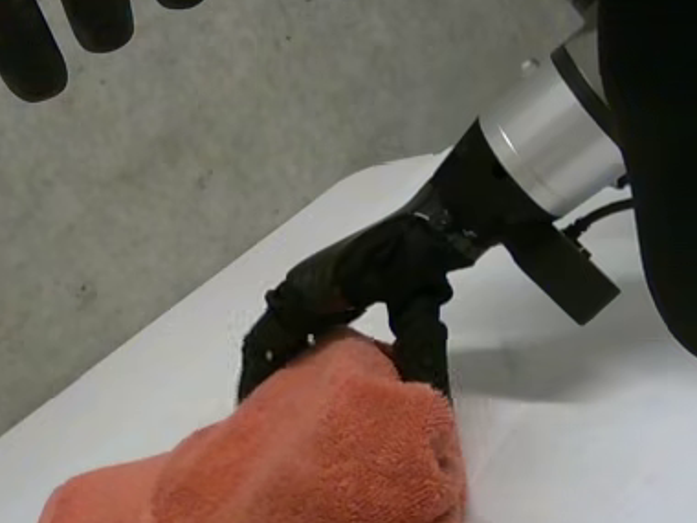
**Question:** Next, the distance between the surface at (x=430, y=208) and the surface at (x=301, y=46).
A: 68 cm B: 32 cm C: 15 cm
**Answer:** A

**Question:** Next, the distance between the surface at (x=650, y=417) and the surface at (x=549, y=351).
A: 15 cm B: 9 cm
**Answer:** B

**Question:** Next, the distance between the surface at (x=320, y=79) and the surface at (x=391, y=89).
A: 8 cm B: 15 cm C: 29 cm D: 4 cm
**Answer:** B

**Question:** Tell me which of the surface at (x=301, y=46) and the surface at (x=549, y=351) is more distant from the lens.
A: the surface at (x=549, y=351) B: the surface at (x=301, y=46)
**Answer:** B

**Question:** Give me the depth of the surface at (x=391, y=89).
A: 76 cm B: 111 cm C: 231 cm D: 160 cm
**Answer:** B

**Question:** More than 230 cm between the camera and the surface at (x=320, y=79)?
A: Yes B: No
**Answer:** B

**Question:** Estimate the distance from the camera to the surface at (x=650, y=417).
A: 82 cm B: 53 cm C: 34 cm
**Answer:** C

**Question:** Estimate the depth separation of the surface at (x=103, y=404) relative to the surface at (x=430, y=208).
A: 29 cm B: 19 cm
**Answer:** A

